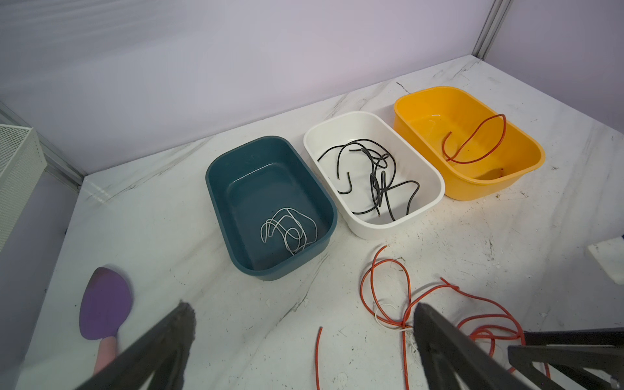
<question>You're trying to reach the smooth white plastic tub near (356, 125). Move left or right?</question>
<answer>right</answer>
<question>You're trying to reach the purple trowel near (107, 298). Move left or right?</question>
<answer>left</answer>
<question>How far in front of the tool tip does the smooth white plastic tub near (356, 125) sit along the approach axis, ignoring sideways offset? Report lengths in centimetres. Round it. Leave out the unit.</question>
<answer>41</answer>
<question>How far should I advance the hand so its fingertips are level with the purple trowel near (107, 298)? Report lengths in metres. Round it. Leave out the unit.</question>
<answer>0.18</answer>
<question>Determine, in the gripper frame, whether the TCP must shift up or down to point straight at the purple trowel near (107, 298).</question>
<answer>down</answer>
